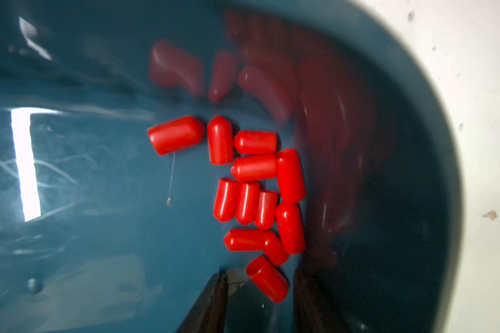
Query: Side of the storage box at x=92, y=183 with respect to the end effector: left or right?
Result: left
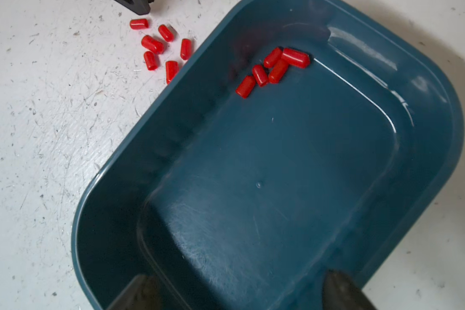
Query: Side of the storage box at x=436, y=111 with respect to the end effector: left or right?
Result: right
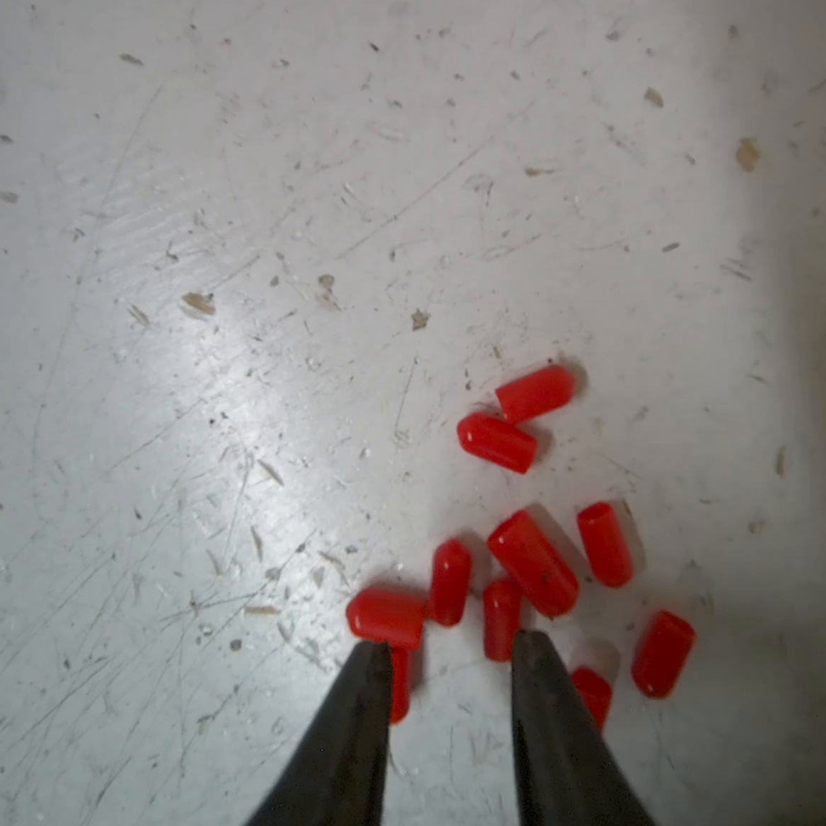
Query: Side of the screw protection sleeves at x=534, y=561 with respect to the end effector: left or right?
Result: right
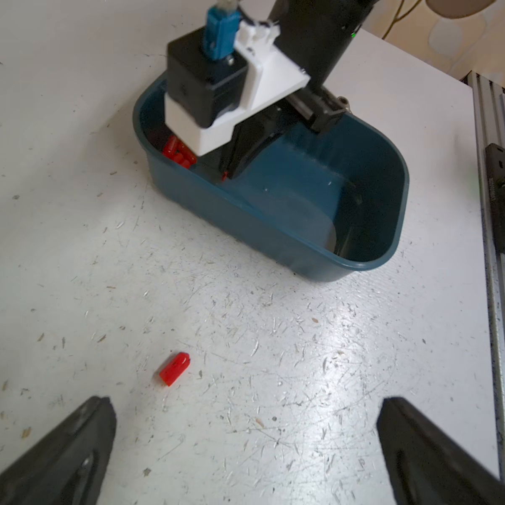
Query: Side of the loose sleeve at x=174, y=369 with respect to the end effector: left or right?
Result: left
